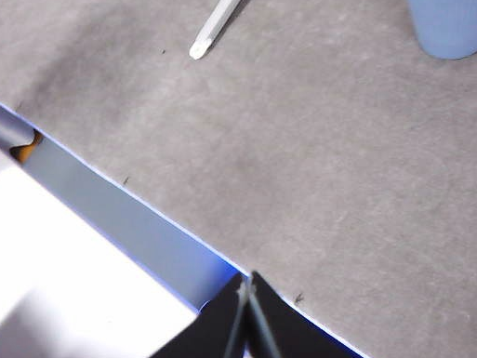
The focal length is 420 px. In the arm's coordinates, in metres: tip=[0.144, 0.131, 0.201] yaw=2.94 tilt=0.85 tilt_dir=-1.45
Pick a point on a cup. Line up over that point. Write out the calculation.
Cup: at (455, 17)
Going straight down, the gripper lands at: (336, 345)
Offset right in the image ≈ 0.107 m
Offset up in the image ≈ 0.209 m
Image right, in the arm's axes = (cos(yaw), sin(yaw)) = (cos(2.94), sin(2.94)) = (-0.980, 0.200)
Image up, in the arm's axes = (-sin(yaw), cos(yaw)) = (-0.200, -0.980)
Move = offset right · image right + offset up · image up = 0.107 · (-0.980, 0.200) + 0.209 · (-0.200, -0.980) = (-0.147, -0.183) m
Target = tip + move = (0.144, 0.131) + (-0.147, -0.183) = (-0.003, -0.052) m
Distance to move = √((-0.147)² + (-0.183)²) = 0.235 m
Lined up before the move (within 0.02 m)? 0.235 ≥ 0.02, so no
